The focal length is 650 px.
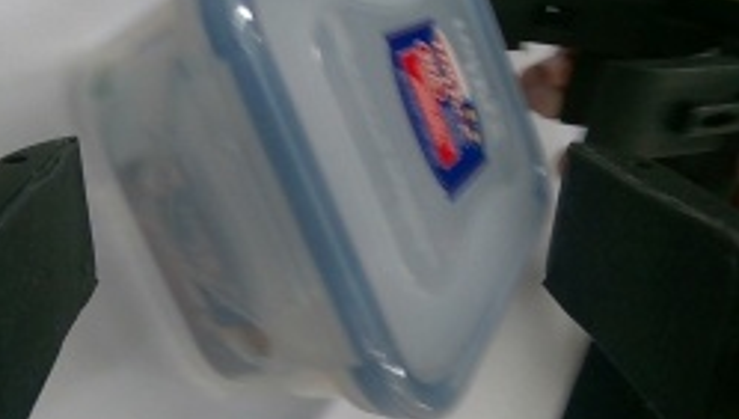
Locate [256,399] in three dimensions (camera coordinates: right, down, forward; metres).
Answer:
(-0.026, 0.044, 0.148)

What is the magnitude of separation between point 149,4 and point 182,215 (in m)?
0.061

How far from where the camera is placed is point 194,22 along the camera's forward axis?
3.63 inches

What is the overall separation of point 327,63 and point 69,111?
5.4cm

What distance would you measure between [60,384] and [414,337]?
0.203 feet

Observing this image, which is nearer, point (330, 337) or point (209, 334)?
point (330, 337)

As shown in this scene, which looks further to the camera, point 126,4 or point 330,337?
point 126,4

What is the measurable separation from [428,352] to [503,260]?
0.151ft

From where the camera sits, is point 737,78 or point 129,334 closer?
point 129,334

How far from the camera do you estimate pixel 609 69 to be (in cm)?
16.3

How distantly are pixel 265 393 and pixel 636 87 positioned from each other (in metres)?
0.114

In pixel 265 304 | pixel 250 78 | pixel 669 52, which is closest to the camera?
pixel 250 78

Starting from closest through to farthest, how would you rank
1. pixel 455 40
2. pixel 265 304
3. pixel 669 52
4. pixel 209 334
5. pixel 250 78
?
pixel 250 78 → pixel 265 304 → pixel 209 334 → pixel 455 40 → pixel 669 52

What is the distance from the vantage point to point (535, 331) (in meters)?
0.326

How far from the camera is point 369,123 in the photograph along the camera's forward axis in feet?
0.377

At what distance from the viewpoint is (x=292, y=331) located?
11.2 cm

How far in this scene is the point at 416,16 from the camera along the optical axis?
14.3 centimetres

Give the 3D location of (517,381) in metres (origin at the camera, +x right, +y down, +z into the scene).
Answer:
(0.062, 0.074, 0.290)

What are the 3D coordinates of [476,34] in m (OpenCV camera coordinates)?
(0.027, -0.046, 0.174)

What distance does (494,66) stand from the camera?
0.180 metres

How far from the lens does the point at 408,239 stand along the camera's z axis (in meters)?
0.117

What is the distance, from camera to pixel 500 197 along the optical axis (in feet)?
0.528
